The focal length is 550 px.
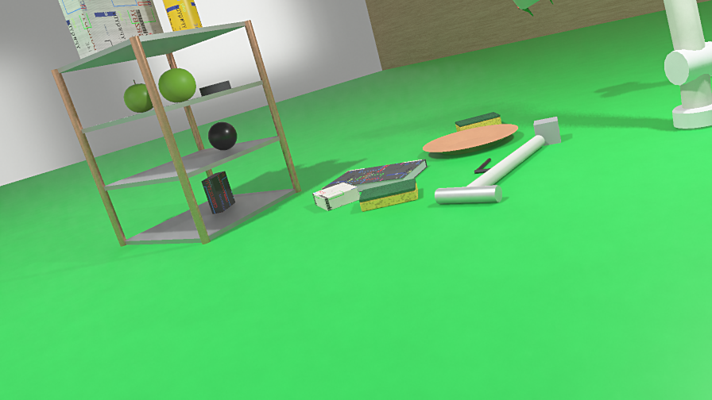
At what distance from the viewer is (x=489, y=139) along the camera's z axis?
1317 millimetres

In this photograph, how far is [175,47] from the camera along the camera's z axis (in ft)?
4.19

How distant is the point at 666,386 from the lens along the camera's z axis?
1.283 ft

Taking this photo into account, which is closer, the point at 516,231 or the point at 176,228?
the point at 516,231

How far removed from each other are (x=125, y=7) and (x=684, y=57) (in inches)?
43.19

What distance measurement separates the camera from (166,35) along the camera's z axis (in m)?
1.05

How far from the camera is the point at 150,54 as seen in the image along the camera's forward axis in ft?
4.23

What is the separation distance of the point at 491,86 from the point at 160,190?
1.41m

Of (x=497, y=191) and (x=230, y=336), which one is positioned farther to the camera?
(x=497, y=191)

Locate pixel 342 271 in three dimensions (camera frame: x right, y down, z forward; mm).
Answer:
(-18, 99, 762)

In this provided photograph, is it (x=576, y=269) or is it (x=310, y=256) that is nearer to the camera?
(x=576, y=269)

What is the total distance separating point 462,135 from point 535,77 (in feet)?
3.33

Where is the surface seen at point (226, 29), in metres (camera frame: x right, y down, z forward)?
(-0.283, -0.373, 1.203)

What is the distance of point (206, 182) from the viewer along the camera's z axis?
1269 mm

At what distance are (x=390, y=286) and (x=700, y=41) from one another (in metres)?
0.72

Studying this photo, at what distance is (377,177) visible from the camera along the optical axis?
46.13 inches

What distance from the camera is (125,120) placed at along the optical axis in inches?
43.14
